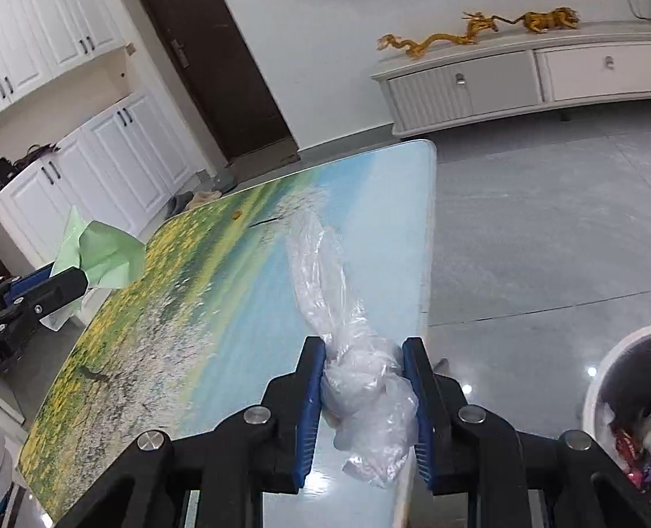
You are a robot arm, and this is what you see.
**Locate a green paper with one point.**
[103, 248]

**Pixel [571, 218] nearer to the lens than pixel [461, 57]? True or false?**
True

